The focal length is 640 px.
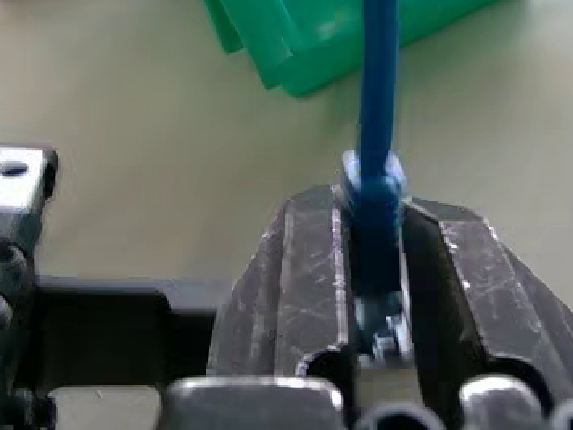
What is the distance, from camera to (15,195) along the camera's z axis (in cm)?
12.2

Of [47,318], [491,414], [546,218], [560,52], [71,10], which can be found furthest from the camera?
[71,10]

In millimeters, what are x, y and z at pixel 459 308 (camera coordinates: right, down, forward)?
(19, 10, 70)

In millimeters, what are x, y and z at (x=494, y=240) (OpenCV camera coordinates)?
(28, 3, 83)

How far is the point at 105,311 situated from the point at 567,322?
0.263 feet

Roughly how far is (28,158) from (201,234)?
5.9cm

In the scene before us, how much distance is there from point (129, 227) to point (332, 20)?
0.281 feet

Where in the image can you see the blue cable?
(377, 8)

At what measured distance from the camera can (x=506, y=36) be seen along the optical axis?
20.7cm

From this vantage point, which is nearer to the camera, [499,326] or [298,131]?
[499,326]

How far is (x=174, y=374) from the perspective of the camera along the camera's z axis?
0.124 meters

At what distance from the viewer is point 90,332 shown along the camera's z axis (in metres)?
0.119

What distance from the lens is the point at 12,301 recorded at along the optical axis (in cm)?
9.6

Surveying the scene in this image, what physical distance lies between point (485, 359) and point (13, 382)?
7.3 centimetres

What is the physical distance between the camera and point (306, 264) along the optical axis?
7.8 centimetres

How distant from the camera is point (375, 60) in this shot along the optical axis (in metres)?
0.079

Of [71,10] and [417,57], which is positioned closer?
[417,57]

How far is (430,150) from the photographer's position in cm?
18.1
